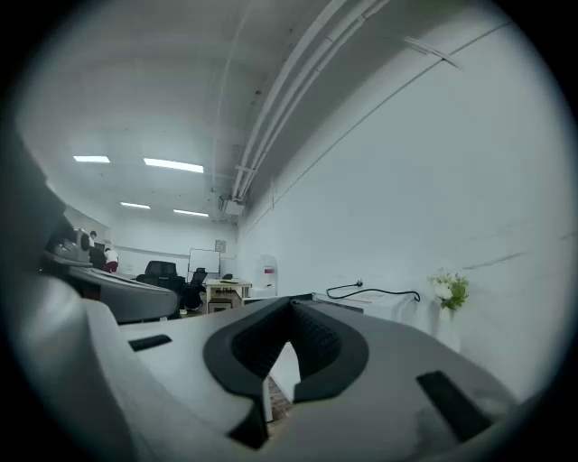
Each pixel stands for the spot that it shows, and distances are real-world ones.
Q: How distant is the spot at column 243, row 157 from the spot at column 255, row 125? Round it.
A: The straight-line distance between the spot at column 255, row 125 and the spot at column 243, row 157 is 2 feet.
Q: Pick the nearer of the spot at column 223, row 207 and the spot at column 183, row 157.
A: Weighing the spot at column 223, row 207 against the spot at column 183, row 157 for camera distance, the nearer is the spot at column 183, row 157.
Q: distance between the spot at column 183, row 157 and the spot at column 295, row 293? Round it.
A: Taking depth into account, the spot at column 183, row 157 and the spot at column 295, row 293 are 13 feet apart.
Q: How far off is the spot at column 227, row 244 from whoever took this picture? Round it.
A: The spot at column 227, row 244 sits 20 feet from the camera.
Q: Report the depth value at the spot at column 295, row 293. Round it.
A: The estimated depth of the spot at column 295, row 293 from the camera is 5 feet.
